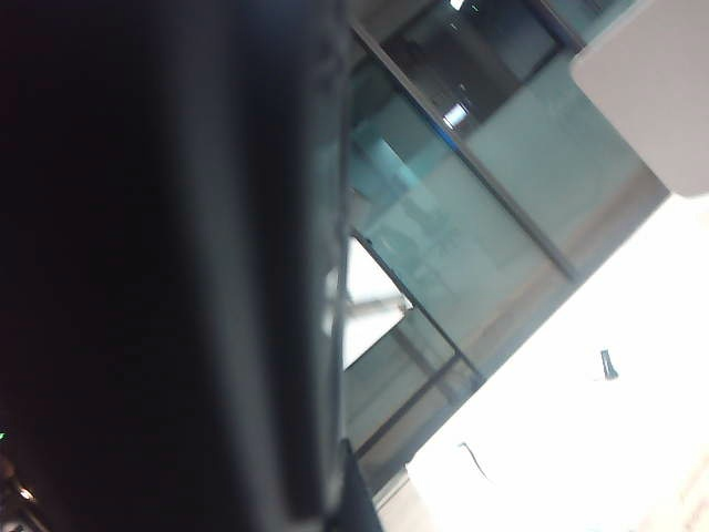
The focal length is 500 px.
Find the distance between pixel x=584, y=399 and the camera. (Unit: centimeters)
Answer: 68.4cm or so.
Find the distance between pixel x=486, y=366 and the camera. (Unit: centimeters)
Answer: 298.8cm or so.
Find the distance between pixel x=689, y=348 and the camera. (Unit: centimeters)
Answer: 60.7cm or so.
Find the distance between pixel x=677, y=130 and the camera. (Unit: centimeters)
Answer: 79.5cm or so.
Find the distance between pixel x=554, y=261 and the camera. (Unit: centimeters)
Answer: 317.0cm or so.
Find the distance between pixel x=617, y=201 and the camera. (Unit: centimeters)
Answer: 325.8cm or so.
